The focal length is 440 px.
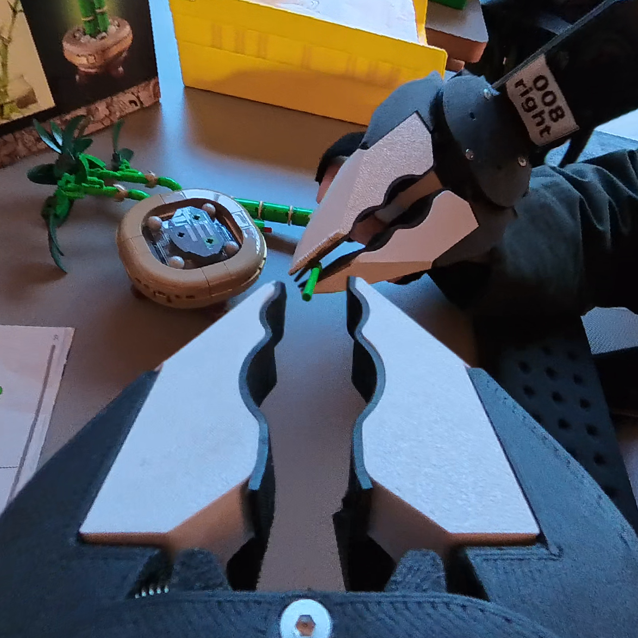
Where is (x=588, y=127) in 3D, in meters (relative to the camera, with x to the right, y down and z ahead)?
(0.128, -0.091, 0.209)

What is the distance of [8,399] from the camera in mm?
271

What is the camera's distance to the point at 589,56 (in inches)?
7.42

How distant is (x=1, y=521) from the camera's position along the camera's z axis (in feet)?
0.21

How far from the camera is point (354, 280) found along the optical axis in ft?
0.43

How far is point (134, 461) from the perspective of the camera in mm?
75

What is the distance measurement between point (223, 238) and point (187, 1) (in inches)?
10.71

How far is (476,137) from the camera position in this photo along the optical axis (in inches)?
8.78

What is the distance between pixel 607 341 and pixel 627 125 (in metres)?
2.49

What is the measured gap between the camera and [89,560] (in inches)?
2.38

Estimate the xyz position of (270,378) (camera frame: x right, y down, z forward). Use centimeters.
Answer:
(-1.2, 1.5, 10.9)

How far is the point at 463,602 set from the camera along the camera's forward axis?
5.2 centimetres

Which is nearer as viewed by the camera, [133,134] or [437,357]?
[437,357]

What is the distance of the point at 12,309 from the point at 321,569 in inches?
10.60

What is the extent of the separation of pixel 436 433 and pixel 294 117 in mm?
496
